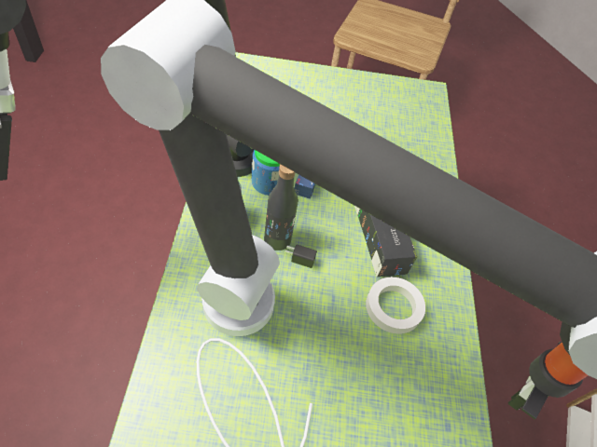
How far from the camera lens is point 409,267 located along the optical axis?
102.5cm

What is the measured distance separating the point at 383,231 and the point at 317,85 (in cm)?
57.6

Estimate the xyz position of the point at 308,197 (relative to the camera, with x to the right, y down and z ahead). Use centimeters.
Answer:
(2.3, -6.0, 114.0)

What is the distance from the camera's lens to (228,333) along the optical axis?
0.910 metres

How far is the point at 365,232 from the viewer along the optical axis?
1.085 m

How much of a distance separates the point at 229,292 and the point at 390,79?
93.1 centimetres

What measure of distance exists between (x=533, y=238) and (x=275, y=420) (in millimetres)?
533

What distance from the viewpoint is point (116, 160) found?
6.961 feet

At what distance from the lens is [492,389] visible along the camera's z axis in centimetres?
170.1

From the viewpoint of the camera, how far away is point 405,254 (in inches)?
39.03

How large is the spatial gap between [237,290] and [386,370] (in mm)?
332

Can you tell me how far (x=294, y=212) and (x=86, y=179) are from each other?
142.1 cm

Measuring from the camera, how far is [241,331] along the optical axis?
0.897m

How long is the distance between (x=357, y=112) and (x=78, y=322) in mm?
1182

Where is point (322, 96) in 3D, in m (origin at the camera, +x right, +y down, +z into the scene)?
(0.067, -0.359, 1.372)

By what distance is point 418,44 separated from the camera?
2096 mm

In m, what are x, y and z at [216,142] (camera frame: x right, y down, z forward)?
(-0.105, -0.104, 0.617)

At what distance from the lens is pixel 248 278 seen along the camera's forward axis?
82.0 cm
